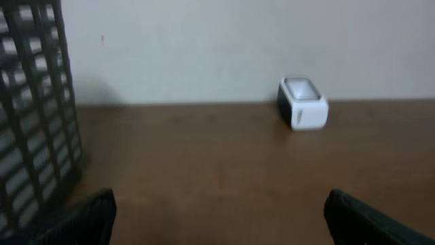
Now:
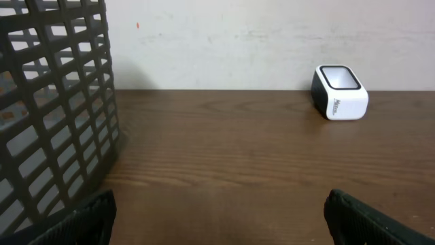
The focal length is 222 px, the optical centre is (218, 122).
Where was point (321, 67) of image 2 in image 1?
[285, 79]
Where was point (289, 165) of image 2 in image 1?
[258, 176]
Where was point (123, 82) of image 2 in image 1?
[87, 97]
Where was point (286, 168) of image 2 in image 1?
[255, 179]
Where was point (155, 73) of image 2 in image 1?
[122, 87]
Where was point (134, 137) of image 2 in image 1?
[100, 155]
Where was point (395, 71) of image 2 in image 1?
[350, 83]
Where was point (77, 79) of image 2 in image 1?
[30, 99]
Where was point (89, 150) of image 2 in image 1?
[46, 173]
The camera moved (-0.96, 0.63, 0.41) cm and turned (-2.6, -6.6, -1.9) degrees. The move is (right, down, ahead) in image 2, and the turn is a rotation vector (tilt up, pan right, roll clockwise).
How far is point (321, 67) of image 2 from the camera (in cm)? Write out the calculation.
In image 1: (285, 79)
Lens distortion: small
Without the rotation = (285, 79) rotated by (2.6, 6.6, 1.9) degrees = (317, 69)
Disparity in x = 317 - 321 = -4 px, too small to triangulate
Estimated depth ≈ 49.8 cm
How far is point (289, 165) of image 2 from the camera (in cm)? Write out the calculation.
In image 1: (258, 176)
Lens distortion: small
Without the rotation = (258, 176) rotated by (2.6, 6.6, 1.9) degrees = (283, 168)
Disparity in x = 283 - 289 = -6 px, too small to triangulate
Estimated depth ≈ 35.7 cm
